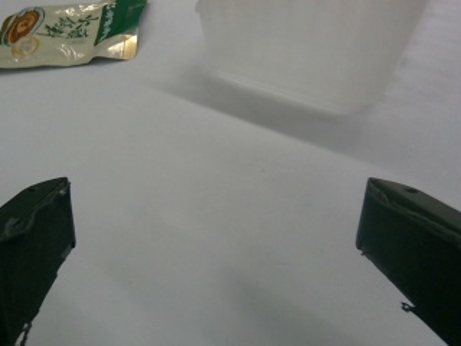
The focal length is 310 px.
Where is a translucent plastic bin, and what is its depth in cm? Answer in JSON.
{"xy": [310, 52], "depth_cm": 18.6}
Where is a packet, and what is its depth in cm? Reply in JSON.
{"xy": [52, 35], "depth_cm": 32.1}
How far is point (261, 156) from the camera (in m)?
0.194
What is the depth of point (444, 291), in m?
0.067
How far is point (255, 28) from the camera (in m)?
0.195
